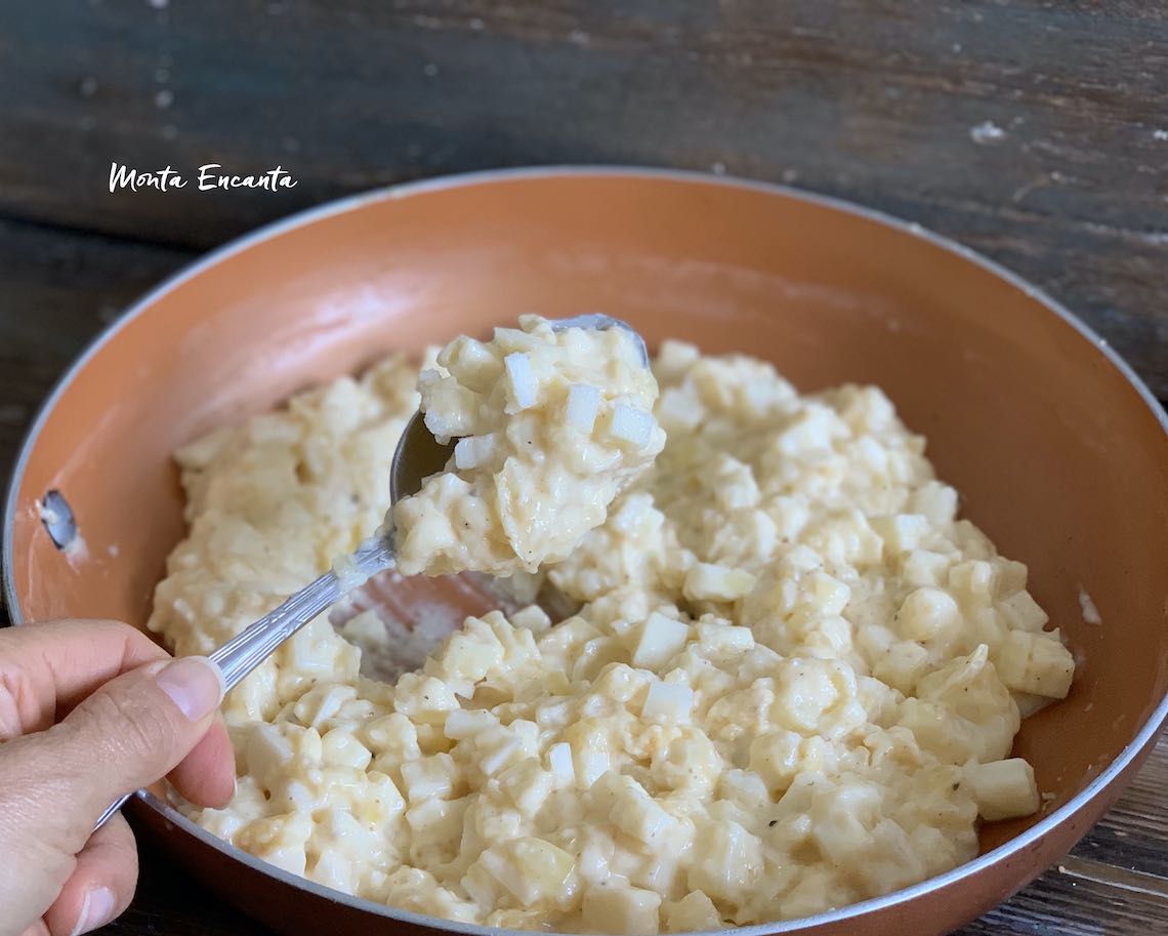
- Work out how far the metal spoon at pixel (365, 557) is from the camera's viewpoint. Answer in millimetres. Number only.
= 375
